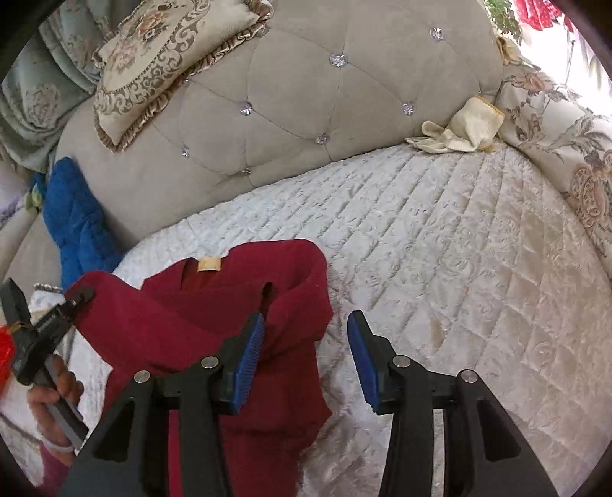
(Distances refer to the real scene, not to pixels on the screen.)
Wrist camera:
Next, the distance between the spot at pixel [289, 422] and the spot at pixel [332, 197].
Answer:
~254mm
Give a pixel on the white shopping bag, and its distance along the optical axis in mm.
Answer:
The camera can't see the white shopping bag from here.
Point to a tufted headboard, then give the depth in mm.
Answer:
[306, 95], 288mm
